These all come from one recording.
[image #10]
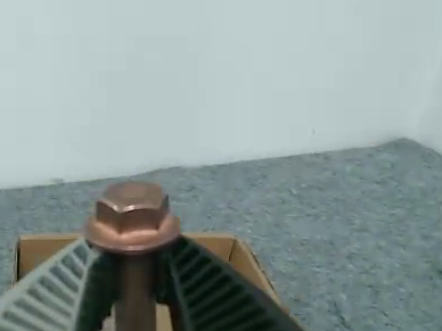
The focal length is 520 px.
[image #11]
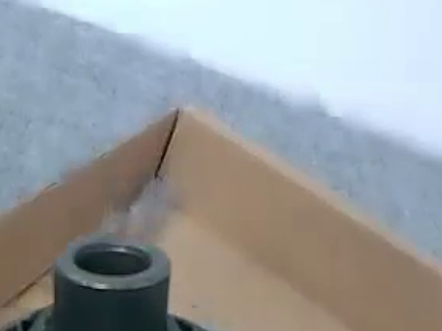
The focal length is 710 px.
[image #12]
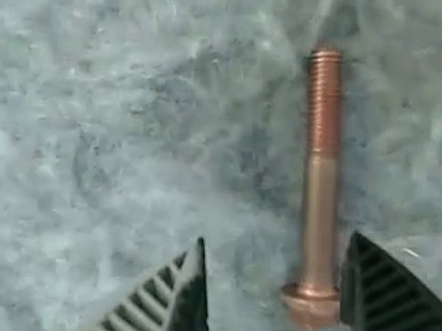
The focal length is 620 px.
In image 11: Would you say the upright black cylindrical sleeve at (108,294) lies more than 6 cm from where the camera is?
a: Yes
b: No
a: Yes

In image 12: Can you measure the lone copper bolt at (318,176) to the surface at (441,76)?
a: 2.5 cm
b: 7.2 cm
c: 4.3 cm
c: 4.3 cm

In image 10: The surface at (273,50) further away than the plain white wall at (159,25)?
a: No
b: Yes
b: Yes

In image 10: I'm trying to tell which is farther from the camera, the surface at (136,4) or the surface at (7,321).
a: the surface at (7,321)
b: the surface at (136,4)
b: the surface at (136,4)

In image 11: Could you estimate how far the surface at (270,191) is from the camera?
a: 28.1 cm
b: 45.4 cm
a: 28.1 cm

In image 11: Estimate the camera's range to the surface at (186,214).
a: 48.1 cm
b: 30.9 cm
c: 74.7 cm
b: 30.9 cm

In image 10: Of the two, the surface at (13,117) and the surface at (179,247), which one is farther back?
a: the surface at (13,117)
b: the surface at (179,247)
a: the surface at (13,117)

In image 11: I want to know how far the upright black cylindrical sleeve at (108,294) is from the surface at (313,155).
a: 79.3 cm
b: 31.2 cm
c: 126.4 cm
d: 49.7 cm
b: 31.2 cm

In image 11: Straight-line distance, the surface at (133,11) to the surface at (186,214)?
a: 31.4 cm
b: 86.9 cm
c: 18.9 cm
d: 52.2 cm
c: 18.9 cm

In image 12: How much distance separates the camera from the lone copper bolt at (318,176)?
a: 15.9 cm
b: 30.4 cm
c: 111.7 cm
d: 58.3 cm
a: 15.9 cm

